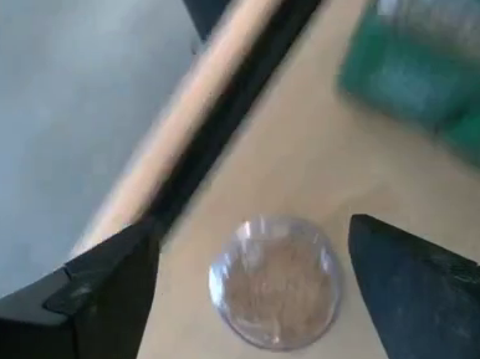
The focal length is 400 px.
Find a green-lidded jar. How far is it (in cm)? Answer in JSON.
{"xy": [414, 80], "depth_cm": 13.2}
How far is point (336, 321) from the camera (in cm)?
16.3
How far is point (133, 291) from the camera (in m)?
0.082
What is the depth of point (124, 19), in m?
0.916
